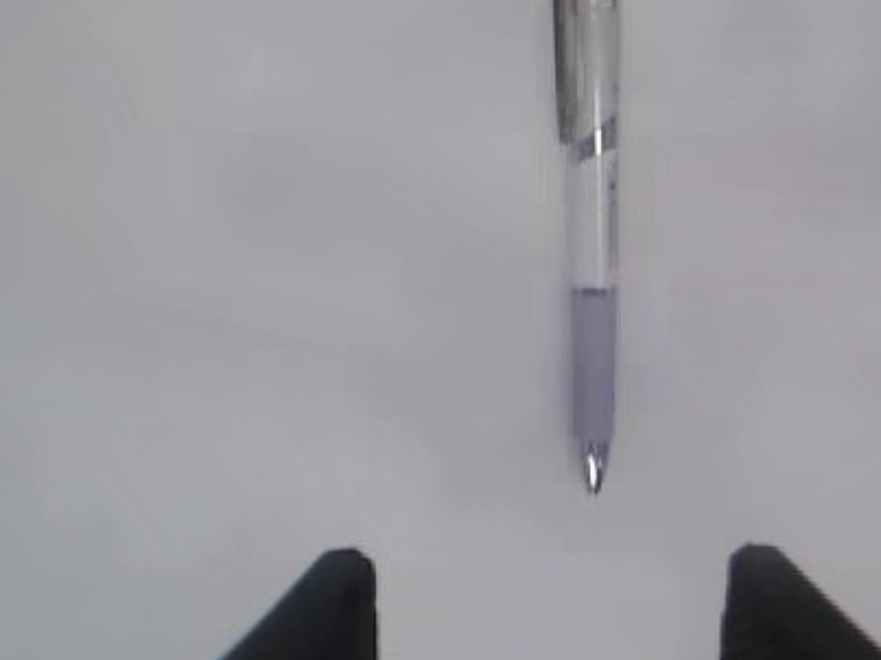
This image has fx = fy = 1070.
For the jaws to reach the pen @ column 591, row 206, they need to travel 1.1 cm to the right, 1.0 cm up and 15.5 cm forward.
